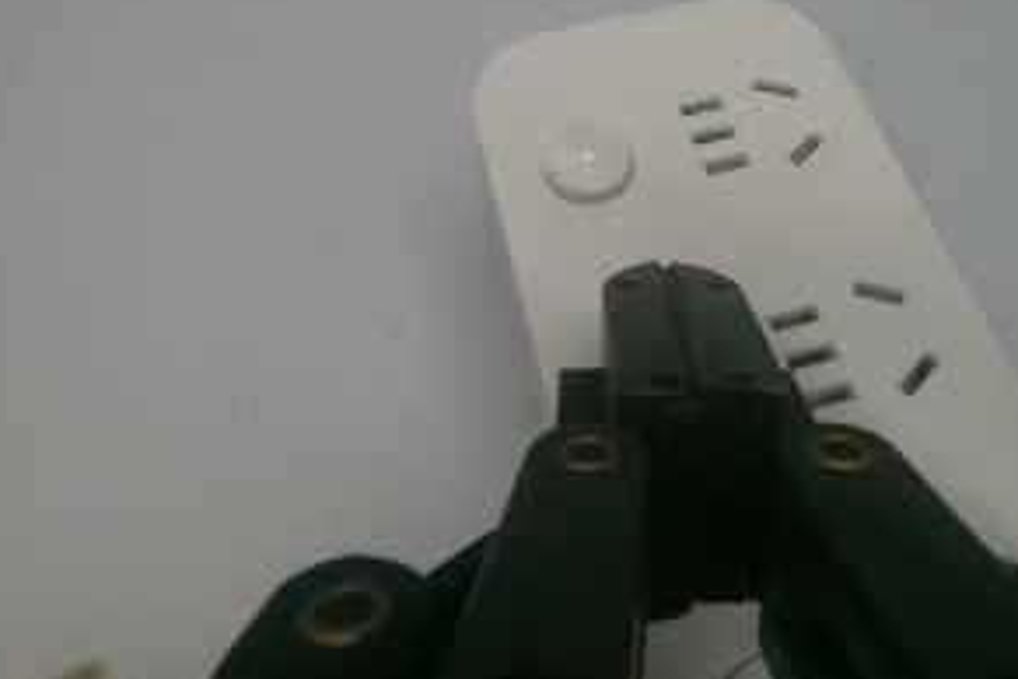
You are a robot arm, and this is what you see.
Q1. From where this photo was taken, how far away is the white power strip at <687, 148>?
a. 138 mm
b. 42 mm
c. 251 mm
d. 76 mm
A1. a

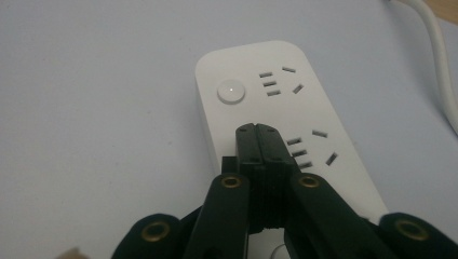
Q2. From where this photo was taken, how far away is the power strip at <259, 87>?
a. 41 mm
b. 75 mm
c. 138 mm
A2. c

